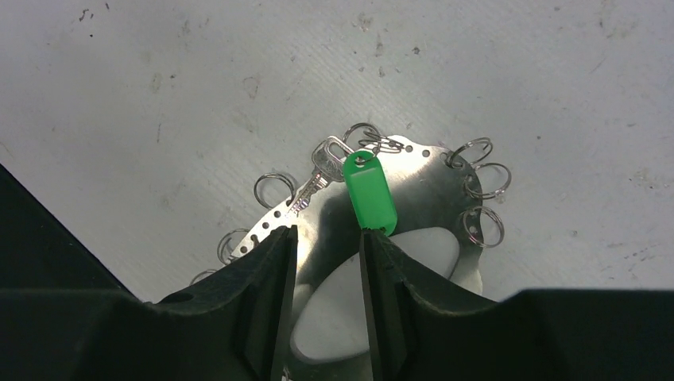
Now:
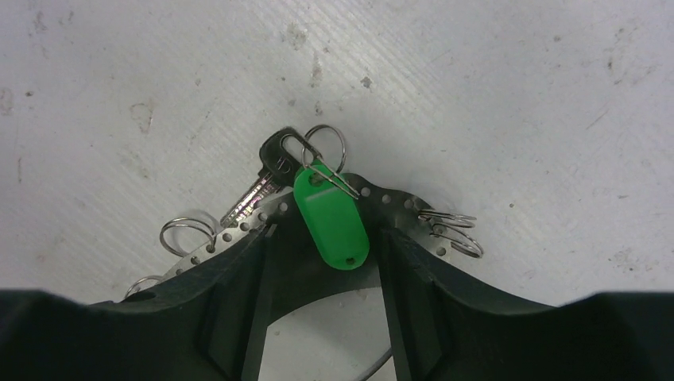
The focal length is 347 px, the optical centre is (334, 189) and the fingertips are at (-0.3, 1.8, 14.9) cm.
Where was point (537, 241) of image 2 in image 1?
[565, 167]
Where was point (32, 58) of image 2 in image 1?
[178, 51]
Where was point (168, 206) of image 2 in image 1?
[265, 154]
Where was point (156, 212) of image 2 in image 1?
[256, 160]
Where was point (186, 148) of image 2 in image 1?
[282, 107]
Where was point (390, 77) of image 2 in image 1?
[434, 45]
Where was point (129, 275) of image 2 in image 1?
[231, 214]
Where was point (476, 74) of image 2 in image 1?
[498, 38]
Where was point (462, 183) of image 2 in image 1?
[496, 122]
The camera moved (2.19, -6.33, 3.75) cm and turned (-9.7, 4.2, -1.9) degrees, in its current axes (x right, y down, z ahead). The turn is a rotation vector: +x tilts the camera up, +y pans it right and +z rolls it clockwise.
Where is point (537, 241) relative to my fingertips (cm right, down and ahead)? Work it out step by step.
Same point in image 1: (565, 167)
Lens distortion: small
Without the rotation = (565, 167) rotated by (9.7, -4.2, 1.9) degrees = (536, 116)
Shift in y = 116 - 241 = -125 px
Pixels from centre = 116 - 189 = -73 px
Depth = (focal length · move down - pixels from centre · move ahead) / shift = (347 · (-6.33) - (-73) · 3.75) / (-125) = (-2196.51 - (-273.75)) / (-125) = -1922.76 / (-125) = 15.4 cm
Right of the camera = (x - centre x) · depth / focal length = (537 - 334) · 15.4 / 347 = 9.0 cm
Down from the camera = (y - centre y) · depth / focal length = (241 - 189) · 15.4 / 347 = 2.3 cm
From the fingertips = (right, down, depth) - fingertips = (9.0, 2.3, 15.4) - (-0.3, 1.8, 14.9) = (9.3, 0.5, 0.5) cm
Would the fingertips close on that exact spot? no
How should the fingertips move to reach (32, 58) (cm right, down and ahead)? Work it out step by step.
Same point in image 1: (178, 51)
Lens distortion: small
Without the rotation = (178, 51) rotated by (9.7, -4.2, 1.9) degrees = (136, -36)
Shift in x = 136 - 32 = 104 px
Pixels from centre = 136 - 334 = -198 px
Depth = (focal length · move right - pixels from centre · move ahead) / shift = (347 · 2.19 - (-198) · 3.75) / 104 = (759.93 - (-742.5)) / 104 = 1502.43 / 104 = 14.4 cm
Right of the camera ≈ -12.7 cm
Down from the camera ≈ -5.6 cm
From the fingertips = (right, down, depth) - fingertips = (-12.7, -5.6, 14.4) - (-0.3, 1.8, 14.9) = (-12.4, -7.4, -0.5) cm
Would the fingertips close on that exact spot? no
